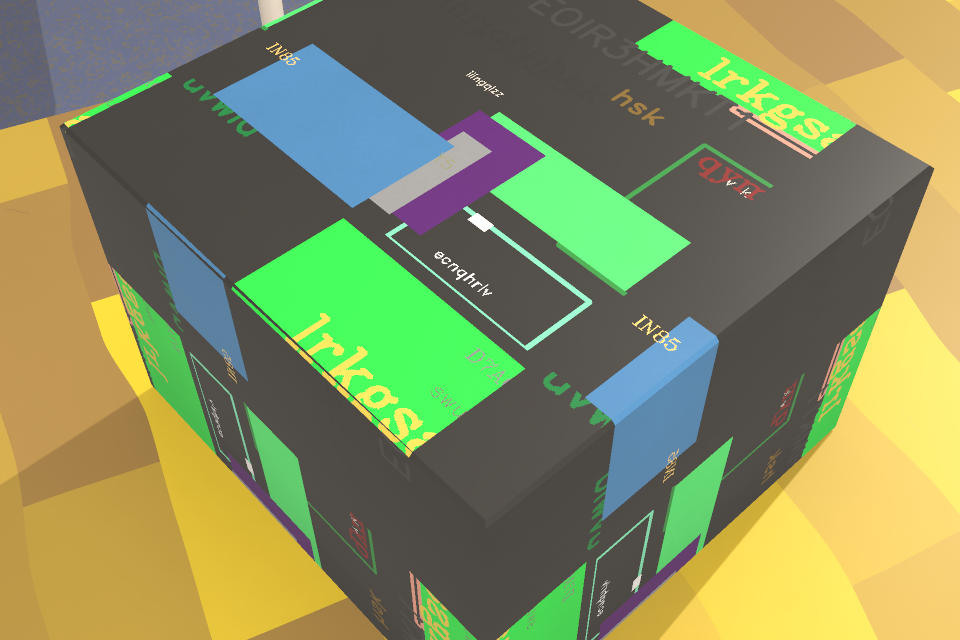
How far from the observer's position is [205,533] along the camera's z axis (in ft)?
0.876

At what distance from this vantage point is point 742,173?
220mm

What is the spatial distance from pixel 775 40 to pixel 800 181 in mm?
189

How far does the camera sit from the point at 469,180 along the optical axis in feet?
0.718

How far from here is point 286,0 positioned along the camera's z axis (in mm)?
1690

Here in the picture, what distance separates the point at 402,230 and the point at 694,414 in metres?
0.062

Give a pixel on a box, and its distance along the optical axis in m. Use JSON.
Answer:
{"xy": [495, 291], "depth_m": 0.200}

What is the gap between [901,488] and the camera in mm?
274

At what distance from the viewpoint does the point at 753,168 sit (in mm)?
221

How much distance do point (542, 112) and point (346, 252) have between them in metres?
0.053

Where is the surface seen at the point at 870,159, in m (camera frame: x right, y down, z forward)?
(0.075, -0.031, 0.222)

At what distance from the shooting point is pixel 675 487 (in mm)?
223

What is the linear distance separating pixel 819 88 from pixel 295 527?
0.735 ft

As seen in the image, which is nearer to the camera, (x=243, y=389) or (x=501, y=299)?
(x=501, y=299)

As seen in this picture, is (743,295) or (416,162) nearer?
(743,295)

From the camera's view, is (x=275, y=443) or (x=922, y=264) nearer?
(x=275, y=443)

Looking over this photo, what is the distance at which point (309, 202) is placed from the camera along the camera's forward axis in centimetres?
21.5

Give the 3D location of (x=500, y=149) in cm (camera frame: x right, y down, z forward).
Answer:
(0.4, -3.3, 22.5)
